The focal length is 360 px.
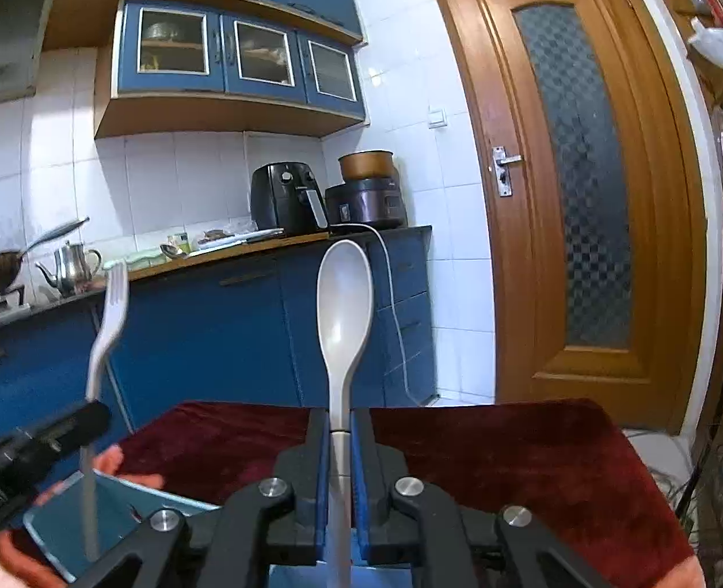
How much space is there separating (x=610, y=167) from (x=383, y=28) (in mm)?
1140

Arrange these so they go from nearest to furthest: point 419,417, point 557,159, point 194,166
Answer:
1. point 419,417
2. point 557,159
3. point 194,166

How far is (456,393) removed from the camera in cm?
154.0

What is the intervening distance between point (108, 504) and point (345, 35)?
1747mm

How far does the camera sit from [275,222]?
1127 mm

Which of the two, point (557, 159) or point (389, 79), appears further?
point (389, 79)

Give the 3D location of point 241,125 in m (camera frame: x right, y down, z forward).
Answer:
(-0.466, -0.690, 1.253)

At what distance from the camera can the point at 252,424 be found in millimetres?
378

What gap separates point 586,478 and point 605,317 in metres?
1.060

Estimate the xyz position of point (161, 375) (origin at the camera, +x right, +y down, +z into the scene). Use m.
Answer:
(-0.419, 0.165, 0.641)

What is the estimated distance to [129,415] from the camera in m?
0.579

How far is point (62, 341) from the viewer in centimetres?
47.9

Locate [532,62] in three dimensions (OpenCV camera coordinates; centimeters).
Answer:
(61.6, -83.6, 95.1)

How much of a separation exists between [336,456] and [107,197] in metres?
1.235

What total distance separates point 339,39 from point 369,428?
1.729 metres

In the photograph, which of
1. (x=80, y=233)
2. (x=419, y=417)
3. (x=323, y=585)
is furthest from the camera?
(x=80, y=233)

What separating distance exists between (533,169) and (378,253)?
628 mm

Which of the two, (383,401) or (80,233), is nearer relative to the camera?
(80,233)

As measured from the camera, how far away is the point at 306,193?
1.146 metres

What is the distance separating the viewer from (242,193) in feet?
4.406

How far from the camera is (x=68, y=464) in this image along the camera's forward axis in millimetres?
457

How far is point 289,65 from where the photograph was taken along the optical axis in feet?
3.727

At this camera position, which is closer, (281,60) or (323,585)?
(323,585)
